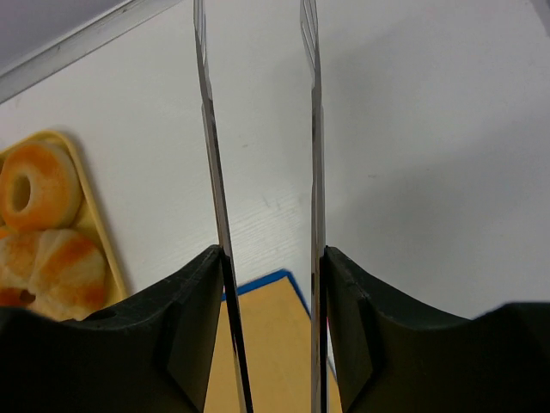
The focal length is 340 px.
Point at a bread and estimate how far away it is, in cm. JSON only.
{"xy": [40, 193], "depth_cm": 31.7}
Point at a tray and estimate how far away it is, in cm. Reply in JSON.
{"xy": [87, 223], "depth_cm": 34.4}
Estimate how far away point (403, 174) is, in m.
0.296
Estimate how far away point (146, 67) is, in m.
0.343
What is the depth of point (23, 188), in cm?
32.8
